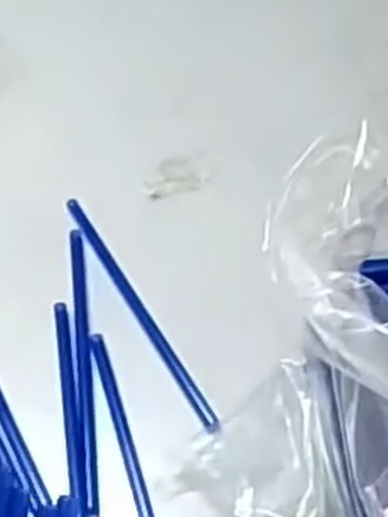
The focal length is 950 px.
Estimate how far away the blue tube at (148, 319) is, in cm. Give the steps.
Opposite edges: (69, 200), (216, 430)
Real size ≈ 17.5 cm
Size in pixels = √((216 - 69)² + (430 - 200)²) = 273 px
Depth = focal length × real size / size in pixels = 950 × 17.5 / 273 = 60.9 cm
